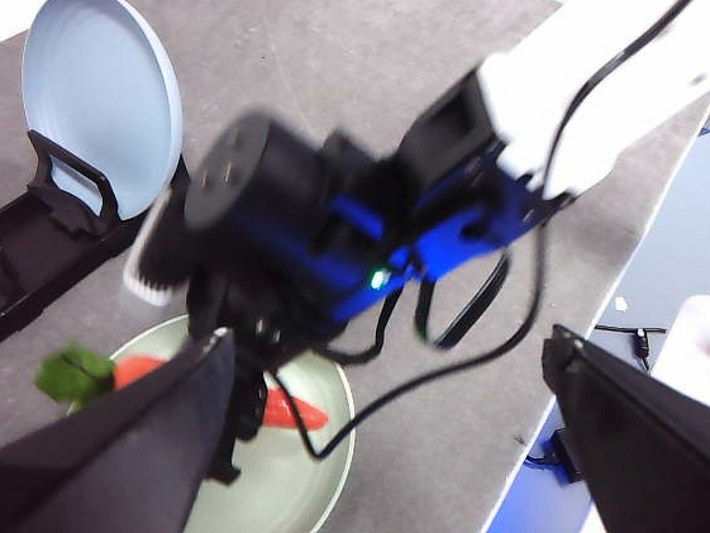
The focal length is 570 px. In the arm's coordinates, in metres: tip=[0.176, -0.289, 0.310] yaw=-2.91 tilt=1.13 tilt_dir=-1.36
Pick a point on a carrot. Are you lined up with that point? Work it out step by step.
Carrot: pixel (287, 409)
Where the gripper would land, going straight down: below the image
Error right in the image ≈ -0.064 m
Error up in the image ≈ 0.113 m
Image right, in the arm's axes = (cos(yaw), sin(yaw)) = (cos(-2.91), sin(-2.91)) = (-0.973, -0.230)
Image up, in the arm's axes = (-sin(yaw), cos(yaw)) = (0.230, -0.973)
Move = error right × image right + error up × image up = -0.064 × (-0.973, -0.230) + 0.113 × (0.230, -0.973) = (0.088, -0.095) m
Goal = tip + move = (0.176, -0.289) + (0.088, -0.095) = (0.264, -0.384) m
Length of the move = √(0.088² + (-0.095)²) = 0.129 m
Lined up (within 0.02 m)? 0.129 ≥ 0.02, so no
